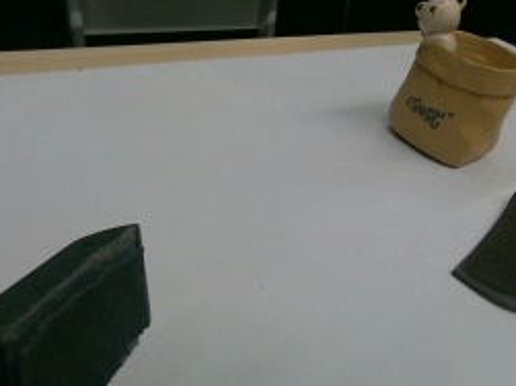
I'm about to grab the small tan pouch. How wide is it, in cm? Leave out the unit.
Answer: 7.3
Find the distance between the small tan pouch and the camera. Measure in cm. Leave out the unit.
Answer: 29.5
